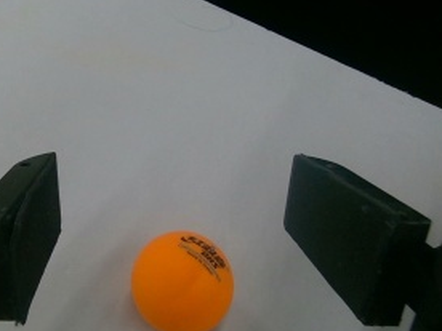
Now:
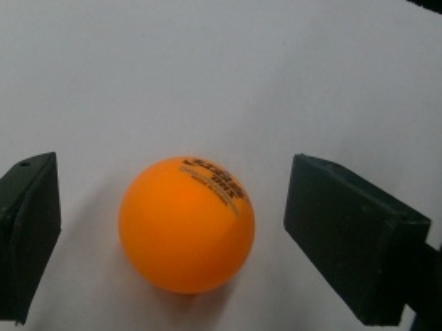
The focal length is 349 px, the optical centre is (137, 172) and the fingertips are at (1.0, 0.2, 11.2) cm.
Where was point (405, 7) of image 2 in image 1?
[369, 81]
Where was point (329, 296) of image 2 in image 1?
out of view
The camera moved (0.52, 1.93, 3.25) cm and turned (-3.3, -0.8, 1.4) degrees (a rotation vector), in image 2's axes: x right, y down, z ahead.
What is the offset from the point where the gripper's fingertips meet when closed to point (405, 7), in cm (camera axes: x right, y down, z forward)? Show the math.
In image 1: (369, 81)
Lens distortion: small
Corrected for the turn = (369, 81) rotated by (3.3, 0.8, -1.4) degrees = (378, 52)
Disparity in y = 52 - 7 = 45 px
Pixels from centre = 52 - 172 = -120 px
Depth = (focal length · move down - pixels from centre · move ahead) / disparity = (349 · 1.93 - (-120) · 3.25) / 45 = (673.57 - (-390)) / 45 = 1063.57 / 45 = 23.6 cm
Right of the camera ≈ 18.3 cm
Down from the camera ≈ -11.4 cm
From the fingertips = (right, down, depth) - fingertips = (18.3, -11.4, 23.6) - (1.0, 0.2, 11.2) = (17.3, -11.6, 12.4) cm
Would the fingertips close on that exact spot? no
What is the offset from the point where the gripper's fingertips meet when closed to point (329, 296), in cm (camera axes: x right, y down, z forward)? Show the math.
In image 1: out of view, so can't triangulate
Depth by eye ≈ 12.0 cm
Right of the camera = (x - centre x) · depth / focal length = (329 - 137) · 12.0 / 349 = 6.6 cm
Down from the camera = (y - centre y) · depth / focal length = (296 - 172) · 12.0 / 349 = 4.3 cm
From the fingertips = (right, down, depth) - fingertips = (6.6, 4.3, 12.0) - (1.0, 0.2, 11.2) = (5.6, 4.1, 0.8) cm
Would the fingertips close on that exact spot? no
